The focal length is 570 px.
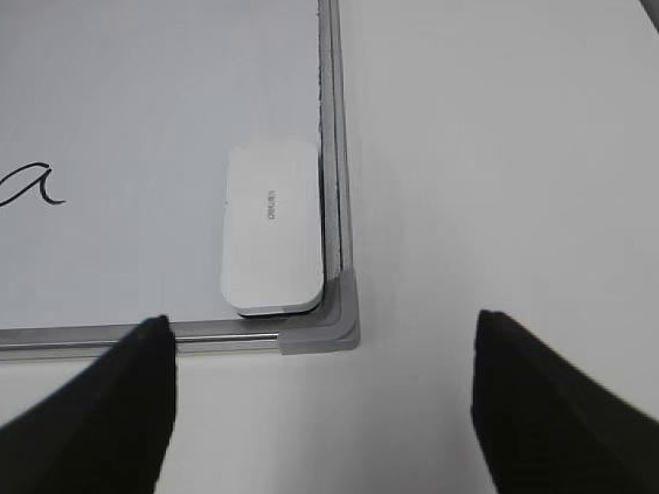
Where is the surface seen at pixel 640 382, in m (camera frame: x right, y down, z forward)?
(0.173, 0.075, 0.323)

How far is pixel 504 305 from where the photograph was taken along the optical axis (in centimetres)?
35.4

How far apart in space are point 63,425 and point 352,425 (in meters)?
0.255

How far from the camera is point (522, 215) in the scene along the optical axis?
390mm

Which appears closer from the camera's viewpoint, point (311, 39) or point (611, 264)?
point (611, 264)

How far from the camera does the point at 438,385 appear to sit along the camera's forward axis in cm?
32.8

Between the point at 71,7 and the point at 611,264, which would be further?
the point at 71,7

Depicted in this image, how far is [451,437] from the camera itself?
31.3cm

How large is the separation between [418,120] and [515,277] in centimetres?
15.0

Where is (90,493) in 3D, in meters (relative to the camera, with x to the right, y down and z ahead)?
(-0.033, 0.034, 0.081)

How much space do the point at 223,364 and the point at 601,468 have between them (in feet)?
0.956

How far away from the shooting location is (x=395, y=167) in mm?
419

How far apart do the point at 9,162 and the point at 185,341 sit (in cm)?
21.7

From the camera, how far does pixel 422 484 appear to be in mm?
300

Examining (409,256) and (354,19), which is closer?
(409,256)

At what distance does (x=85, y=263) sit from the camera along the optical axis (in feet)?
1.252

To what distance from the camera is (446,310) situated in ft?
1.163

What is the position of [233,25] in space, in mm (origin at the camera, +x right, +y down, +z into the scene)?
(-87, -201, 517)

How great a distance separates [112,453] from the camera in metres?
0.089

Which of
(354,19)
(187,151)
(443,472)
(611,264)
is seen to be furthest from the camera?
(354,19)

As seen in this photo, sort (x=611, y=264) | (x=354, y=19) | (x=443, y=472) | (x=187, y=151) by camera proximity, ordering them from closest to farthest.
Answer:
(x=443, y=472)
(x=611, y=264)
(x=187, y=151)
(x=354, y=19)

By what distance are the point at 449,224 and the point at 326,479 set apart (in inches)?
7.13

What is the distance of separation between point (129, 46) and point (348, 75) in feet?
0.655
